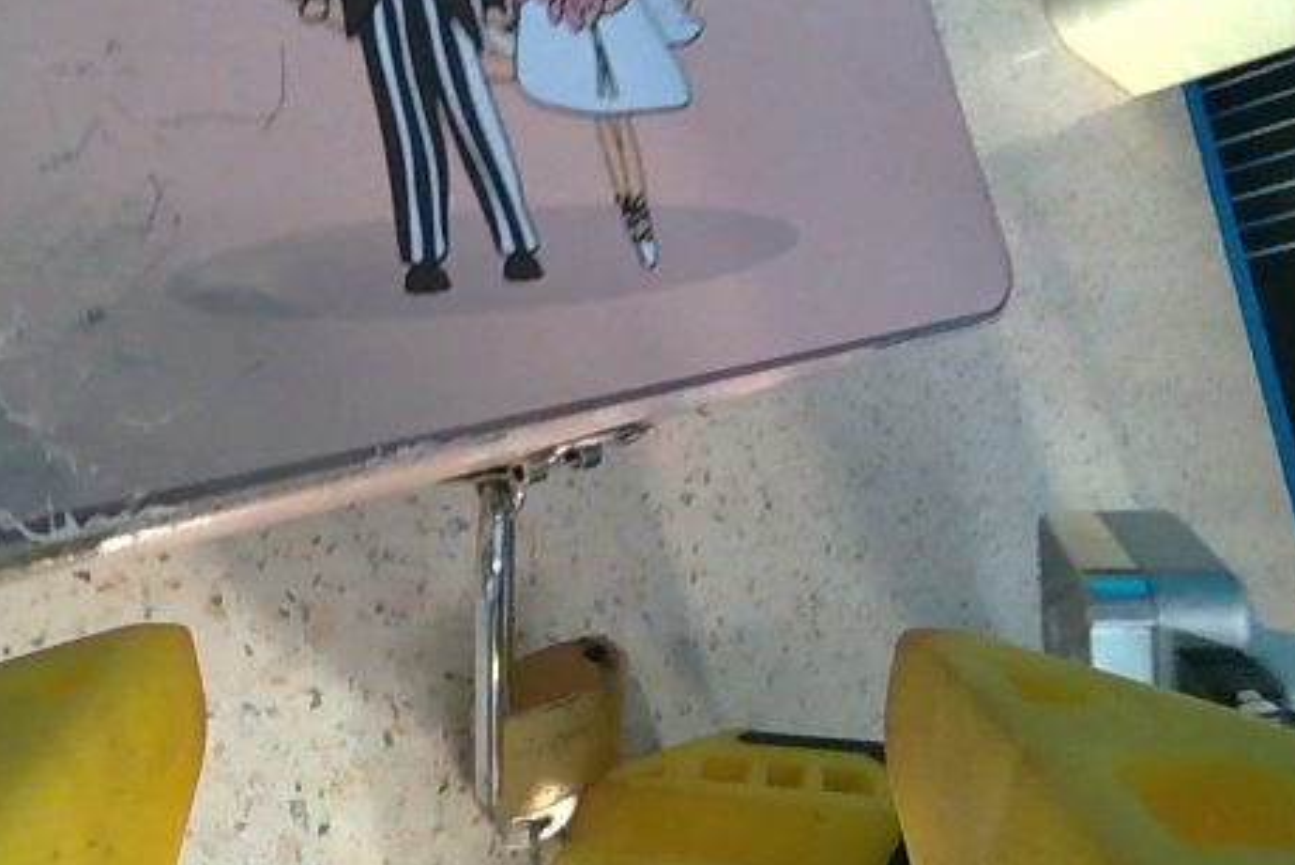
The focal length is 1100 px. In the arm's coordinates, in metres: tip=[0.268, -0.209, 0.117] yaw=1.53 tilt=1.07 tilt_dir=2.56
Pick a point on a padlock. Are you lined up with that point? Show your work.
Padlock: at (556, 725)
Where the gripper would land if lowered vertically: (392, 692)
Offset right in the picture ~ 0.081 m
Offset up in the picture ~ -0.004 m
Picture right, in the arm's axes = (cos(yaw), sin(yaw)) = (cos(1.53), sin(1.53)) = (0.041, 0.999)
Picture up, in the arm's axes = (-sin(yaw), cos(yaw)) = (-0.999, 0.041)
Move = offset right * picture right + offset up * picture up = 0.081 * (0.041, 0.999) + (-0.004) * (-0.999, 0.041) = (0.007, 0.081) m
New position = tip + move = (0.268, -0.209) + (0.007, 0.081) = (0.275, -0.128) m
Length of the move = sqrt(0.007**2 + 0.081**2) = 0.081 m
Lined up (within 0.02 m)? 0.081 >= 0.02, so no
